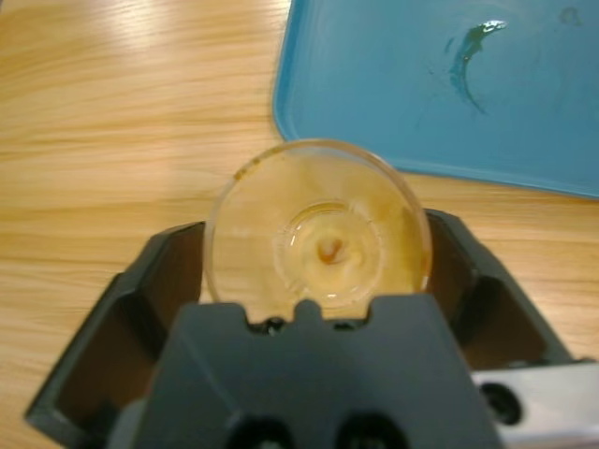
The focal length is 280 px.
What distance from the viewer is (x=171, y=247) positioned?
9.2 cm

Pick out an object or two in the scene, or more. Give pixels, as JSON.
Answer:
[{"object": "small clear glass", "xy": [318, 201]}]

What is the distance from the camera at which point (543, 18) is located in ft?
0.499

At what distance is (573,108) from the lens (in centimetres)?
14.7

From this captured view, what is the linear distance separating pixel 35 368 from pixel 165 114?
21.3 cm

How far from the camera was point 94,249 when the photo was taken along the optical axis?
0.654 feet

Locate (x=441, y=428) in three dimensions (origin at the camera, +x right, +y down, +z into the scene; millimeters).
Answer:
(19, 26, 38)

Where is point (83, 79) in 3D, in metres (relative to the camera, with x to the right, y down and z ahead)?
(-0.172, -0.126, 0.211)

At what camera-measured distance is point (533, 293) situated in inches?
5.84

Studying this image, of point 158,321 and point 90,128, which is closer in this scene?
point 158,321

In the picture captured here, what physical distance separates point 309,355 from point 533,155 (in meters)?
0.174

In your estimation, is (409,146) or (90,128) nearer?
(409,146)

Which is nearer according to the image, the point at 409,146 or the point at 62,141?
the point at 409,146

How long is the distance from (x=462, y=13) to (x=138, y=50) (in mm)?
221

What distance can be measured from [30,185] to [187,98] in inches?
5.79

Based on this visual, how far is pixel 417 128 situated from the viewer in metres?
0.163

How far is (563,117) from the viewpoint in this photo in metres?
0.148

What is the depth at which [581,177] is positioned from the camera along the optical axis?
0.144m
